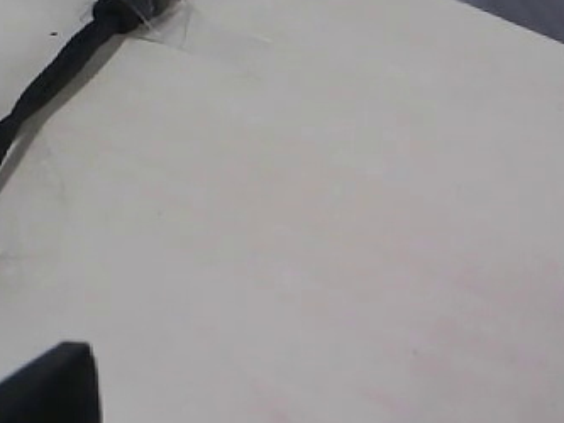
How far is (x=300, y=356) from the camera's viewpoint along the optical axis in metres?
0.369

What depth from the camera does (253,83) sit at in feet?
1.469

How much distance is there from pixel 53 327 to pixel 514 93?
273mm

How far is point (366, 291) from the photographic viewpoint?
38.8 cm

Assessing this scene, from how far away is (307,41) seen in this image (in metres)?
0.468

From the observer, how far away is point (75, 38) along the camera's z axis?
437mm

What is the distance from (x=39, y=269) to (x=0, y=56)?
12.8 centimetres

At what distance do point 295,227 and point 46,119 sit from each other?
0.136 meters

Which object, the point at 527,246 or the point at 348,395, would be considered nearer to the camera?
the point at 348,395

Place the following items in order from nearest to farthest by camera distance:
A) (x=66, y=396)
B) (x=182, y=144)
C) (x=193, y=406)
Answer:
(x=66, y=396) < (x=193, y=406) < (x=182, y=144)

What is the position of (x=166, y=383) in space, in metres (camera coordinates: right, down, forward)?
(-0.048, 0.073, 0.357)

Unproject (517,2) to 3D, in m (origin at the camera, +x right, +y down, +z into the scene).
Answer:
(0.226, -0.201, 0.791)

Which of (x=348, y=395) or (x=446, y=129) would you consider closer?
(x=348, y=395)

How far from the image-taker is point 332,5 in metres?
0.485

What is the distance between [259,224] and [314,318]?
0.181 feet

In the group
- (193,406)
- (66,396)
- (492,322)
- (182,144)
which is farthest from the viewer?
(182,144)

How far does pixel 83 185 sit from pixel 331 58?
0.153 m

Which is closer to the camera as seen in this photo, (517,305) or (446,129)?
(517,305)

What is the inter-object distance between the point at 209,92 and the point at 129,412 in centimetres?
17.4

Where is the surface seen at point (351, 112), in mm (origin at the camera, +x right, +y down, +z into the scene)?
(37, -53, 444)

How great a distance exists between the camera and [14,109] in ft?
1.360

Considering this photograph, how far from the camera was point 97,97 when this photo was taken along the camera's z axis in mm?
433

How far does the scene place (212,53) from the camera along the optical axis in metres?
0.456
